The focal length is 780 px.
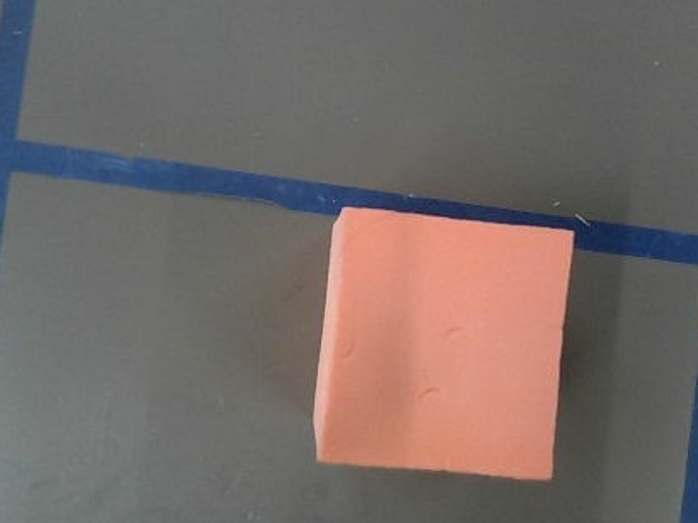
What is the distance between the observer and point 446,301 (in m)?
0.20

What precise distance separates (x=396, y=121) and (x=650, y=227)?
0.09 m

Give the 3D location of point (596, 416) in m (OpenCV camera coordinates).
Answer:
(0.080, 0.050, 0.251)

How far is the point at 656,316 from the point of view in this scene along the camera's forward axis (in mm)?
253

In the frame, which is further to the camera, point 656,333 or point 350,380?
point 656,333

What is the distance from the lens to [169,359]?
243mm

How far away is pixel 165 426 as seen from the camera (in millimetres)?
243

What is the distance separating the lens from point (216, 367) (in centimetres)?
24.4

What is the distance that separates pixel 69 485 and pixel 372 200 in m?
0.13

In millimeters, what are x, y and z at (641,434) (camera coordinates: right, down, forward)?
(95, 57, 251)

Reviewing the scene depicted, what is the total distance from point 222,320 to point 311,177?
5.3 centimetres

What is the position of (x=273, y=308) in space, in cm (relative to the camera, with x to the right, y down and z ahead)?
(-2.4, 1.5, 24.6)

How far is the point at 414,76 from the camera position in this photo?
251 mm

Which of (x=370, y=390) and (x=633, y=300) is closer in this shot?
(x=370, y=390)

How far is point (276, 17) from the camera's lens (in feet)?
0.82

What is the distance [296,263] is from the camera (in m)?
0.25

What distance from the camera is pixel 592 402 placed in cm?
25.1

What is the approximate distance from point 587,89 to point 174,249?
0.465ft

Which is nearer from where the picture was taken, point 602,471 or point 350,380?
point 350,380

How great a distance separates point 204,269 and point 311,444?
65 millimetres

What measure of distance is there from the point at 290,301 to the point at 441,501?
3.16 inches
